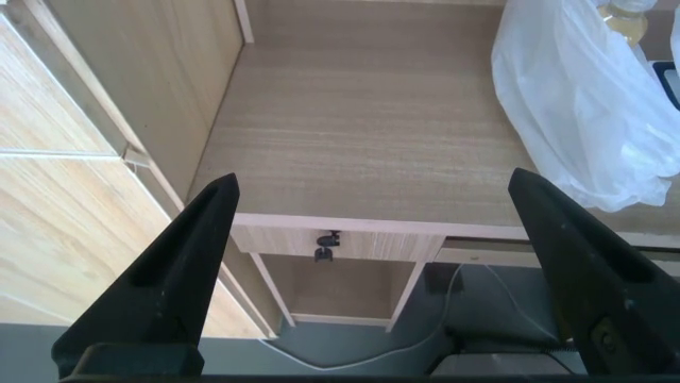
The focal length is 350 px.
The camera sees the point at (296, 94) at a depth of 48.9 cm.
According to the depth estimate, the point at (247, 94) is 48.8 cm from the camera.
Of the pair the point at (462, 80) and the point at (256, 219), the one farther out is the point at (462, 80).
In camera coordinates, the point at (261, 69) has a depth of 51.8 cm.
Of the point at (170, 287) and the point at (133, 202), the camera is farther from the point at (133, 202).
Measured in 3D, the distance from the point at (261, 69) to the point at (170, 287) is 49.1 cm.
